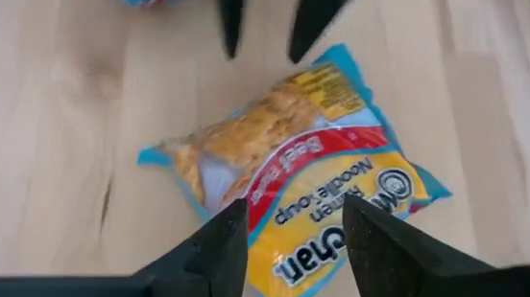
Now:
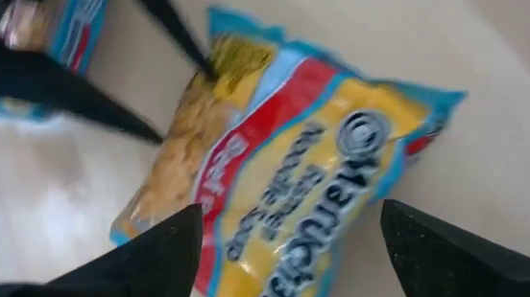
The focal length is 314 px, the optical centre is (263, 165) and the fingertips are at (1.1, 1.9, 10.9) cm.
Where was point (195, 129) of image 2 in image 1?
[286, 113]
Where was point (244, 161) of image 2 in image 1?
[315, 158]
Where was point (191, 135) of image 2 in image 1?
[282, 116]
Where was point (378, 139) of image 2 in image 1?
[407, 192]
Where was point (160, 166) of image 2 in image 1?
[244, 123]
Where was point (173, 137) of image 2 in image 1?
[265, 107]
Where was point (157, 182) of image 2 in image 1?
[235, 134]
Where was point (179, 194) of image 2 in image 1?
[255, 154]
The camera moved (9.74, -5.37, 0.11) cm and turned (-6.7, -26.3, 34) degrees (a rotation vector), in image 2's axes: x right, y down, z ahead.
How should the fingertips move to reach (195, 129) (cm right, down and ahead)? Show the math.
In image 1: (286, 113)
Lens distortion: small
With the camera's turn undone = (286, 113) rotated by (6.7, 26.3, -34) degrees = (388, 16)
Disparity in x = 388 − 195 = 193 px
Pixels from centre = 388 − 263 = 125 px
Depth = (focal length × move right − pixels from centre × move ahead) ÷ disparity = (314 × 9.74 − 125 × 0.11) ÷ 193 = (3058.36 − 13.75) ÷ 193 = 3044.61 ÷ 193 = 15.8 cm
Right of the camera = (x − centre x) × depth ÷ focal length = (195 − 263) × 15.8 ÷ 314 = -3.4 cm
Down from the camera = (y − centre y) × depth ÷ focal length = (129 − 165) × 15.8 ÷ 314 = -1.8 cm
From the fingertips = (right, down, depth) − fingertips = (-3.4, -1.8, 15.8) − (1.1, 1.9, 10.9) = (-4.5, -3.7, 4.9) cm
Between the fingers? no
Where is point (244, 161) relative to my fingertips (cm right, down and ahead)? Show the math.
In image 1: (315, 158)
Lens distortion: small
With the camera's turn undone = (315, 158) rotated by (6.7, 26.3, -34) degrees = (451, 35)
Disparity in x = 451 − 244 = 207 px
Pixels from centre = 451 − 263 = 188 px
Depth = (focal length × move right − pixels from centre × move ahead) ÷ disparity = (314 × 9.74 − 188 × 0.11) ÷ 207 = (3058.36 − 20.68) ÷ 207 = 3037.68 ÷ 207 = 14.7 cm
Right of the camera = (x − centre x) × depth ÷ focal length = (244 − 263) × 14.7 ÷ 314 = -0.9 cm
Down from the camera = (y − centre y) × depth ÷ focal length = (161 − 165) × 14.7 ÷ 314 = -0.2 cm
From the fingertips = (right, down, depth) − fingertips = (-0.9, -0.2, 14.7) − (1.1, 1.9, 10.9) = (-2.0, -2.1, 3.8) cm
Between the fingers? no
